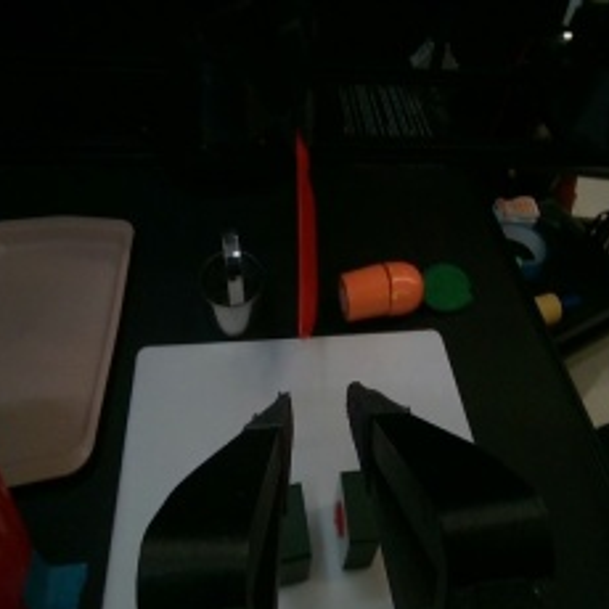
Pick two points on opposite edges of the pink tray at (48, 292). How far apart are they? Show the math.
True size ≈ 22.4 cm
Edge pixels: (52, 218), (52, 477)
Apparent size = 477 − 218 = 259 px
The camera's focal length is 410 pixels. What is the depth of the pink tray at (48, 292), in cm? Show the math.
Depth = focal length × true size / apparent size = 410 × 22.4 / 259 = 35.5 cm
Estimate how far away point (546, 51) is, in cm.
61.8
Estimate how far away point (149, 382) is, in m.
0.34
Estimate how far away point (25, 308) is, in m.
0.37
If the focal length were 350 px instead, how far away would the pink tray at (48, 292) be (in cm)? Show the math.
Depth = focal length × true size / apparent size = 350 × 22.4 / 259 = 30.3 cm
